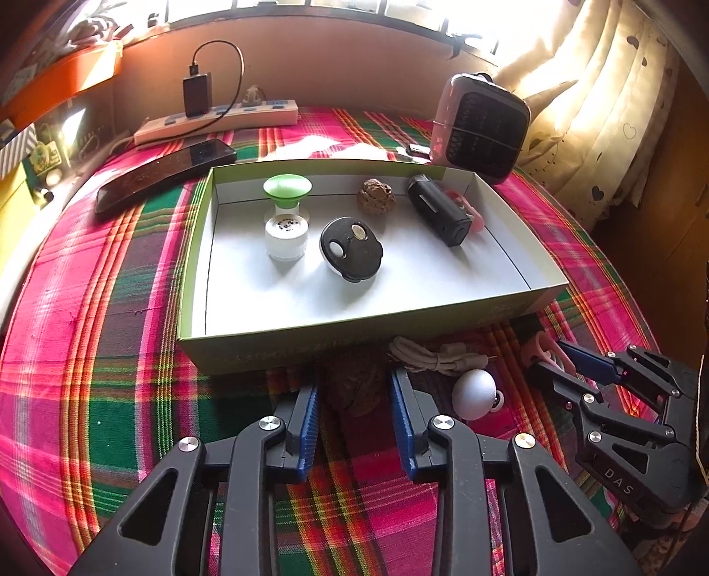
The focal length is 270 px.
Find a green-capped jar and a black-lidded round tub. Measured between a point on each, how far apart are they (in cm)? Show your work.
Green-capped jar: pixel (287, 222), depth ≈ 16.0 cm
Black-lidded round tub: pixel (352, 255), depth ≈ 15.3 cm
Difference in the image plane ≈ 4.6 cm
Depth difference = 16.0 - 15.3 = 0.7 cm
Total distance = √(difference in the image plane² + depth difference²) = √(4.6² + 0.7²) = 4.7 cm
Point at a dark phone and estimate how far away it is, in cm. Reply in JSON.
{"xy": [164, 175], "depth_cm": 19.6}
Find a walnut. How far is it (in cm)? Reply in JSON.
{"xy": [375, 196], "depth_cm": 18.9}
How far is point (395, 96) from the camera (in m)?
0.44
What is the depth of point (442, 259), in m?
0.19
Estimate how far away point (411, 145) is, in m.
0.32
